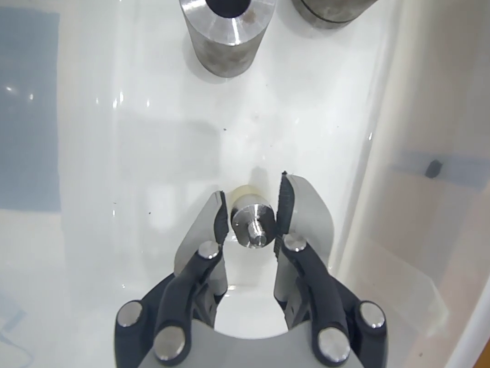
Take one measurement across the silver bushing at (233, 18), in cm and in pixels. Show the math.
Physical size ≈ 3.4 cm
Edge pixels: (184, 18), (271, 18)
Size in the image = 271 − 184 = 87 px
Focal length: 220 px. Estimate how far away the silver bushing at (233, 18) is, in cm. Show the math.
Distance from the camera = focal length × physical size / size in the image = 220 × 3.4 / 87 = 8.6 cm
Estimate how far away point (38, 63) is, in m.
0.115
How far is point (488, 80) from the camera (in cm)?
8.7
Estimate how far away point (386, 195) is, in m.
0.143
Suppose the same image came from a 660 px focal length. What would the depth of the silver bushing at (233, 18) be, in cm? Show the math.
Distance from the camera = focal length × physical size / size in the image = 660 × 3.4 / 87 = 25.8 cm
